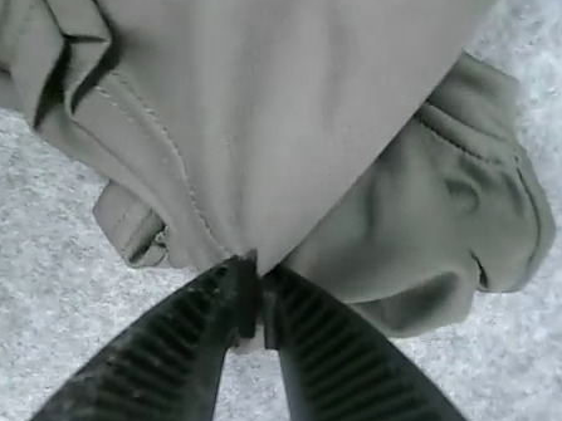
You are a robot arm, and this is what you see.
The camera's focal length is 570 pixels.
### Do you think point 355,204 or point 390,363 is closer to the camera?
point 390,363

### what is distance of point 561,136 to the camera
18.0cm

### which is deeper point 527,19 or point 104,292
point 104,292

